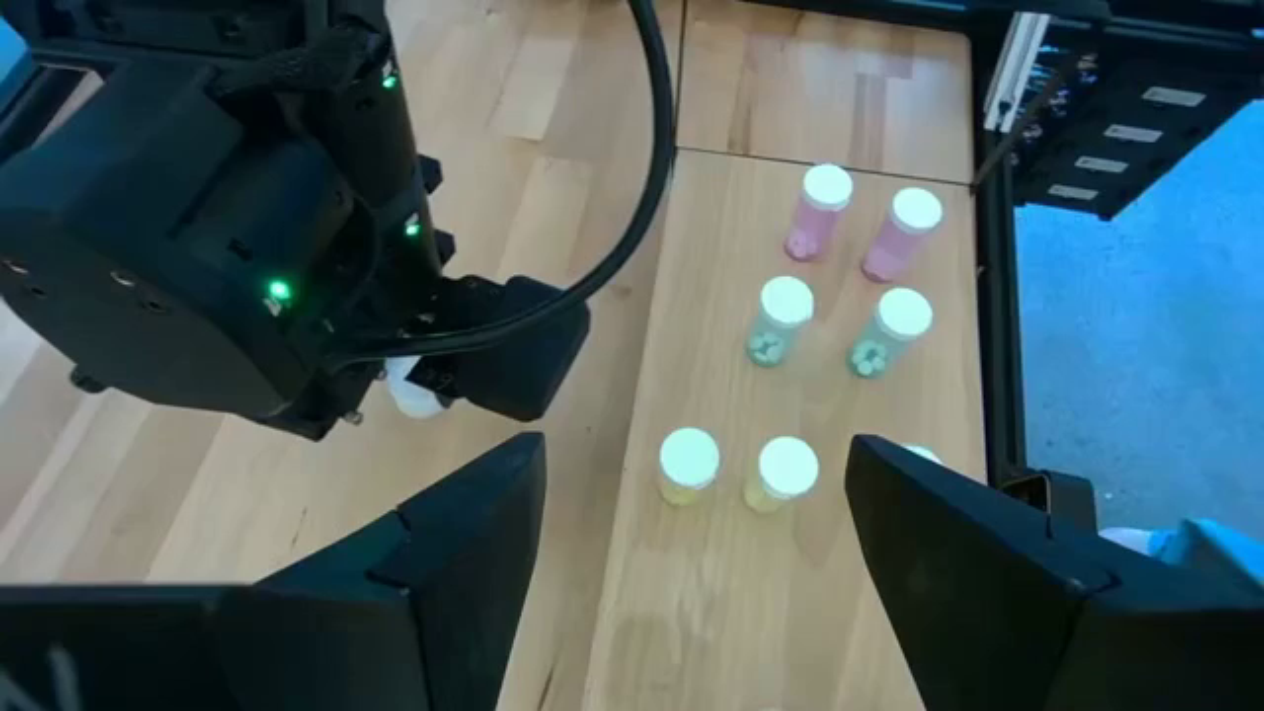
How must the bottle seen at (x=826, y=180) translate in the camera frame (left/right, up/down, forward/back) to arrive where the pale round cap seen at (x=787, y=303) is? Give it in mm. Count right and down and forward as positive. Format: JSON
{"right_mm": -29, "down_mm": 70, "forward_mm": -29}

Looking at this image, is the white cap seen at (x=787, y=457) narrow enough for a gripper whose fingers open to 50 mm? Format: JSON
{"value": true}

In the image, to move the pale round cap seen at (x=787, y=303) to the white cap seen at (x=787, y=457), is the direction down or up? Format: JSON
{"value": "down"}

